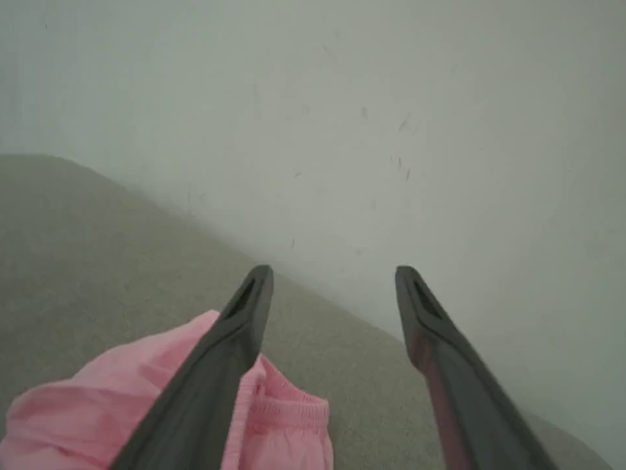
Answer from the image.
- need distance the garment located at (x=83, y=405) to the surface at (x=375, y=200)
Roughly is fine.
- It's about 41 centimeters.
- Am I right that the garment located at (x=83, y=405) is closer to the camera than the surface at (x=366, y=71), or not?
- Yep
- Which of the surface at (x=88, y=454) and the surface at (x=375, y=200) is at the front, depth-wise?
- It's the surface at (x=88, y=454).
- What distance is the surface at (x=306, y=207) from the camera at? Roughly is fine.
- That's 56 centimeters.
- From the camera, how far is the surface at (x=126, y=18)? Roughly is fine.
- 61 centimeters from the camera.
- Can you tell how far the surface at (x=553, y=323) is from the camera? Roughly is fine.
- That's 43 centimeters.
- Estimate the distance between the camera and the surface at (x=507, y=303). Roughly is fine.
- About 45 centimeters.
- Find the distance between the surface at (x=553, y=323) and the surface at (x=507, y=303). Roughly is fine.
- Estimated: 7 centimeters.
